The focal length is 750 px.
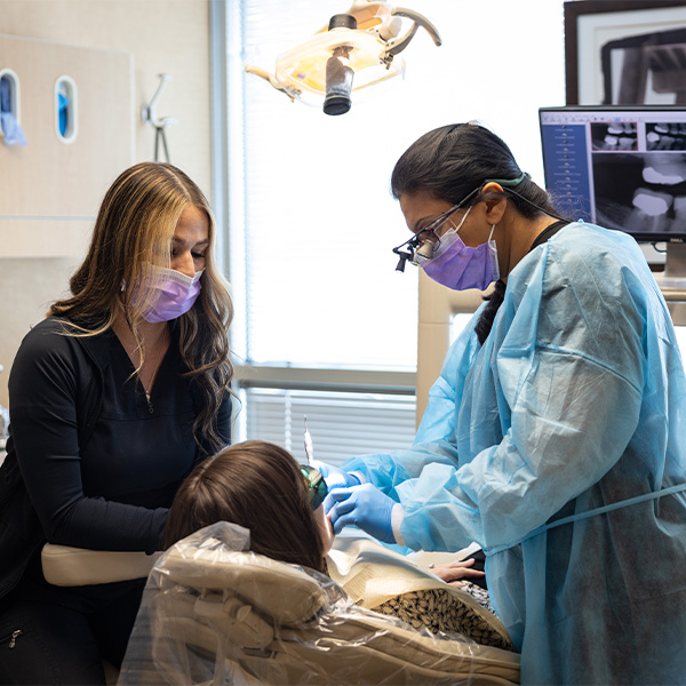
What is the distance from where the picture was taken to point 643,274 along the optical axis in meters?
1.13

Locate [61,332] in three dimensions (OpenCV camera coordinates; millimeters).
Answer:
(-524, -20, 1397)

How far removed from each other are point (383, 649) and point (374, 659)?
2 cm

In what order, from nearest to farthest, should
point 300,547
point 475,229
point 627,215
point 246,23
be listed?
1. point 300,547
2. point 475,229
3. point 627,215
4. point 246,23

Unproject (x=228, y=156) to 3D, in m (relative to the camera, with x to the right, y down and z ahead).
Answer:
(-0.50, -0.82, 3.29)

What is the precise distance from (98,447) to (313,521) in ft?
1.76

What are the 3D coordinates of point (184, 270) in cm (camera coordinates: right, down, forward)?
(-31, -14, 150)

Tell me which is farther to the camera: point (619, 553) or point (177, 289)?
point (177, 289)

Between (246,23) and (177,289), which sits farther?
(246,23)

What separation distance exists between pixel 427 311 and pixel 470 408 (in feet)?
2.62

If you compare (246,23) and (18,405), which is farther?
(246,23)

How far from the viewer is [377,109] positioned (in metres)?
3.00

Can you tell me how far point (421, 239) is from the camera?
1.32m

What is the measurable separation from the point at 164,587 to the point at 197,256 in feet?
2.62

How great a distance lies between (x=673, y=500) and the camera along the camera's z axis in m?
1.08

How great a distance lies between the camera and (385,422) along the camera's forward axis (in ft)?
10.3

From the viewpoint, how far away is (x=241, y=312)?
11.0ft

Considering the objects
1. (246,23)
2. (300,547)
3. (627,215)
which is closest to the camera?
(300,547)

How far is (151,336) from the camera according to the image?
158 cm

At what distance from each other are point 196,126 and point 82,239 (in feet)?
3.11

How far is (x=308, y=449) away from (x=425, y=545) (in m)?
0.26

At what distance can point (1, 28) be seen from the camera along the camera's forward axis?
2480 millimetres

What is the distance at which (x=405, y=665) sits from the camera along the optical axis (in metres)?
0.96
